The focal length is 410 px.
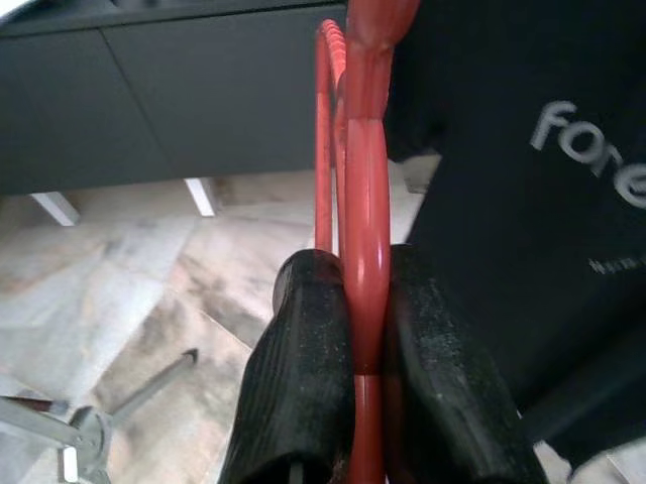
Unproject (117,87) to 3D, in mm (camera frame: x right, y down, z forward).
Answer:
(-342, -249, 667)

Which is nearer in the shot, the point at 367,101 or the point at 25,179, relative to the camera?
the point at 367,101

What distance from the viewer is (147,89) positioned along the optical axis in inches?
26.44

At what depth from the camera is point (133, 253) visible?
0.98m

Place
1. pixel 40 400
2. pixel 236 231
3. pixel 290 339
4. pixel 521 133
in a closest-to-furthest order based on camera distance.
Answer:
pixel 290 339
pixel 521 133
pixel 40 400
pixel 236 231

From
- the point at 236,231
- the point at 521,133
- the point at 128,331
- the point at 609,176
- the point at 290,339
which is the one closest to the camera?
the point at 290,339

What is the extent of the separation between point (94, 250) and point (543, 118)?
101.9 centimetres

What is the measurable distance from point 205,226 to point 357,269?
0.98 m

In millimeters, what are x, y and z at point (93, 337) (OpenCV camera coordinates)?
(-491, 204, 859)

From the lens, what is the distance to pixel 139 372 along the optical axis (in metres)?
0.81

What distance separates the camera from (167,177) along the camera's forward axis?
0.84m

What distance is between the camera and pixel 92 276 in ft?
3.11

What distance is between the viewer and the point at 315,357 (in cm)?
5.8

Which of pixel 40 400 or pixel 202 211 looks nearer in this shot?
pixel 40 400

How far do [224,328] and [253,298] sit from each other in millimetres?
85

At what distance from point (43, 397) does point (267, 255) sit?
51.6 cm

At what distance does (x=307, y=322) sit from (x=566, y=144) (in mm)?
264

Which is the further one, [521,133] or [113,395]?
[113,395]

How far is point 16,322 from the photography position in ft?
2.94

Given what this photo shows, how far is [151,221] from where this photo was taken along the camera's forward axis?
1.04 metres

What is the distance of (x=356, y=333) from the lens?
0.07m

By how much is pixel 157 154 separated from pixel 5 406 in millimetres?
545

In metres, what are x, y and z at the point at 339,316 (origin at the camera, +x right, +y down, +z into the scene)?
(0.002, 0.012, 0.066)
